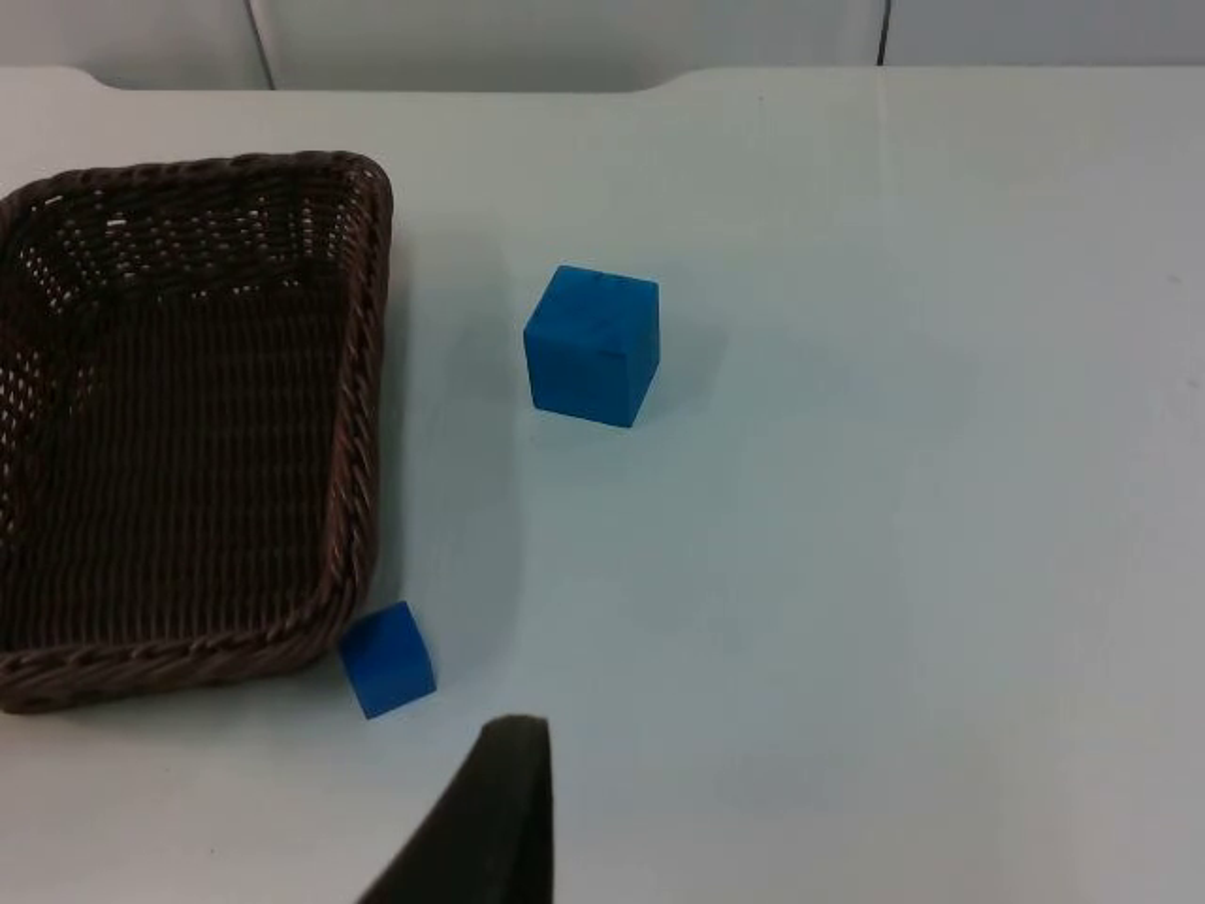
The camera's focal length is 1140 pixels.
Operator: Would a ruler show the small blue block at (386,660) as wider than 4.3 centimeters? Reply YES or NO.
Robot: NO
Operator: Using depth, how far is the large blue block at (594,343) from the small blue block at (386,660)? Reply in plain English.
Robot: A string stretched from the large blue block at (594,343) to the small blue block at (386,660) would measure 16.4 centimeters.
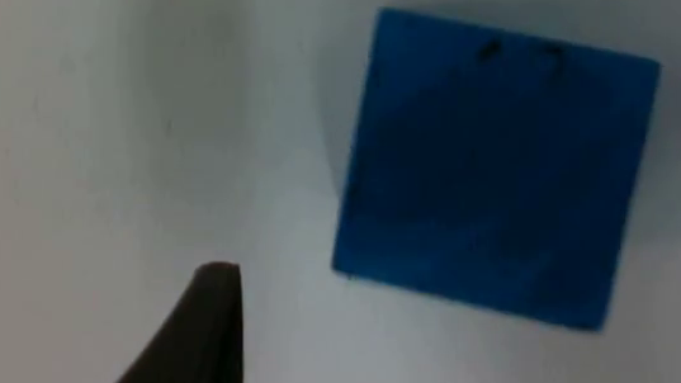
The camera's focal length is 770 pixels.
Operator: Would a ruler show the bigger blue cube at (497,168) as wider than 9.7 centimeters? Reply YES or NO.
Robot: NO
